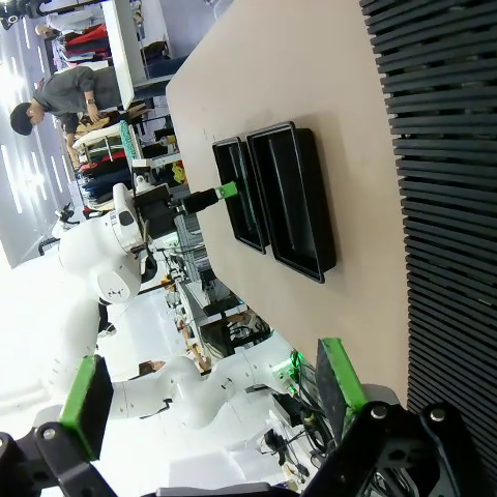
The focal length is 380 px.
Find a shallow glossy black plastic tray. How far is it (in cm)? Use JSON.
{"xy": [283, 149], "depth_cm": 47.4}
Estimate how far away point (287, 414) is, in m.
1.216
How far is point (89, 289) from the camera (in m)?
0.669
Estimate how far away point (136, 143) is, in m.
2.275
